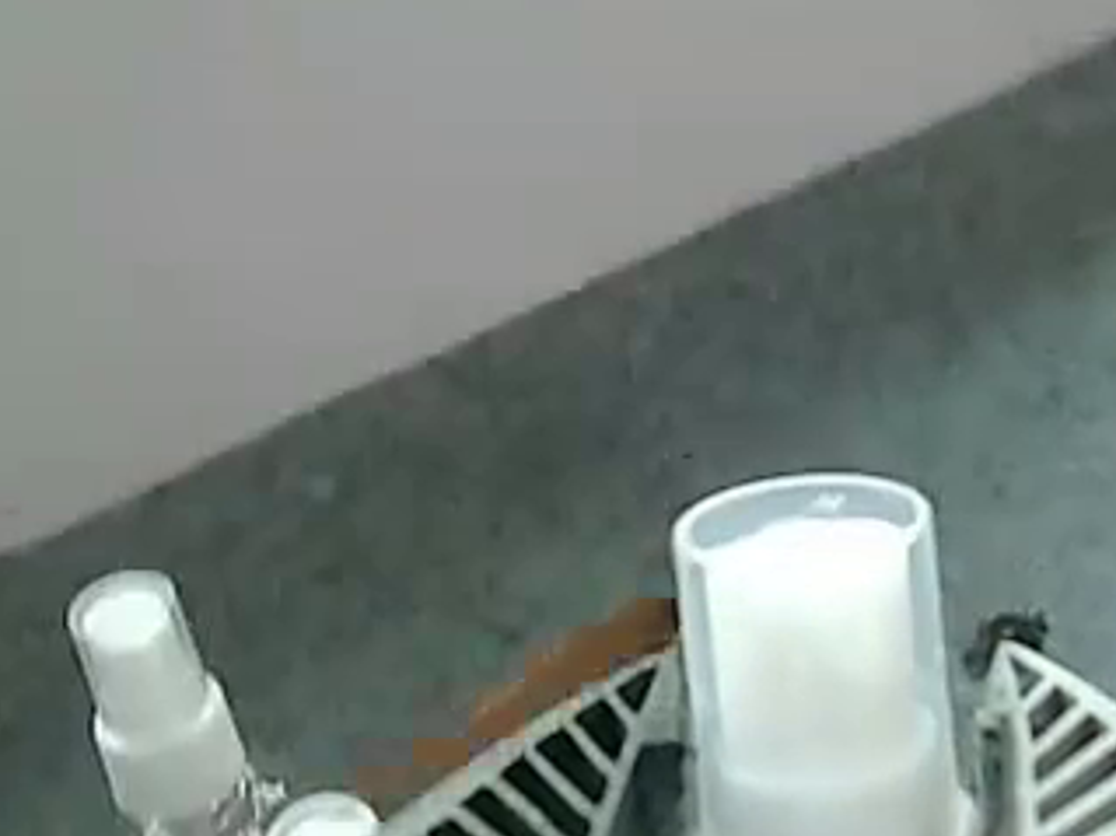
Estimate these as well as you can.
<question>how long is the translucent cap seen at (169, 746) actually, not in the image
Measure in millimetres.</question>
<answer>45 millimetres</answer>
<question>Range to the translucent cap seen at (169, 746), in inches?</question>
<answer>10.7 inches</answer>
